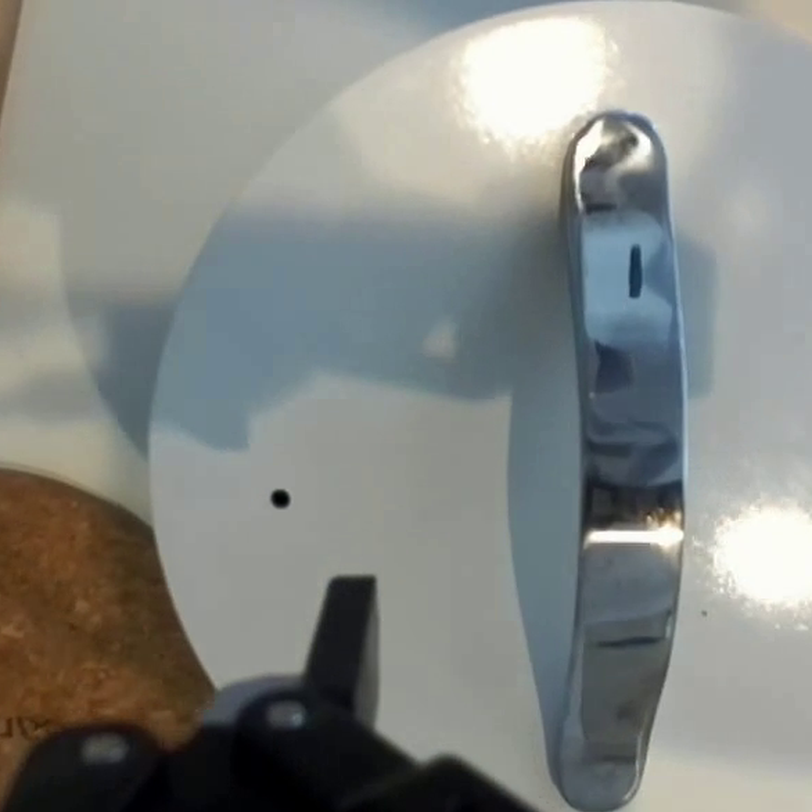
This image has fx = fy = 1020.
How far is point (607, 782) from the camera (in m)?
0.222
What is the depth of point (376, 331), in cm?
21.2
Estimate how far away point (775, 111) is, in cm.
20.7
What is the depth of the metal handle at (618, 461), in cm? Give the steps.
True size ≈ 1.8 cm
Endpoints: (582, 461), (685, 463)
Size in pixels = √((685 - 582)² + (463 - 461)²) = 103 px
Distance = focal length × true size / size in pixels = 1020 × 1.8 / 103 = 17.8 cm
